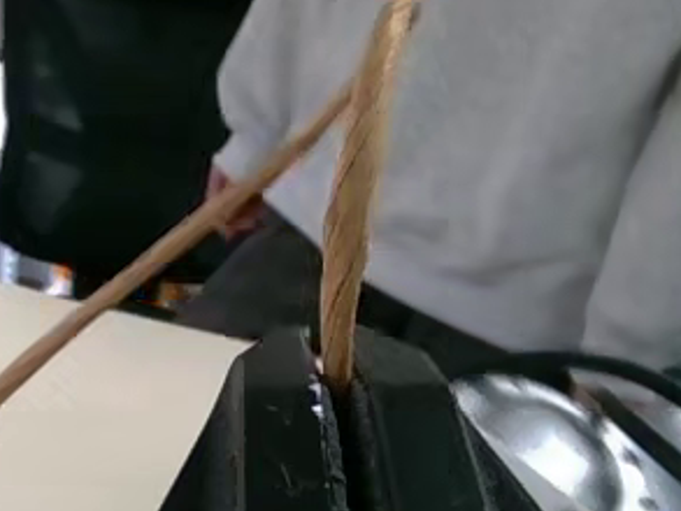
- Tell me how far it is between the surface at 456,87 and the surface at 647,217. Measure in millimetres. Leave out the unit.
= 160
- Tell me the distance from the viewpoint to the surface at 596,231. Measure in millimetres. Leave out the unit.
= 664
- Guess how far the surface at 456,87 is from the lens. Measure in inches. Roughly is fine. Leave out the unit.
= 26
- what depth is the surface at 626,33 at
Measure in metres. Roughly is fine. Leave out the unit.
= 0.60
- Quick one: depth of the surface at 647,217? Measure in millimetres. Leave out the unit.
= 599
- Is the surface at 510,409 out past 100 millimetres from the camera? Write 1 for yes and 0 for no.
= 1
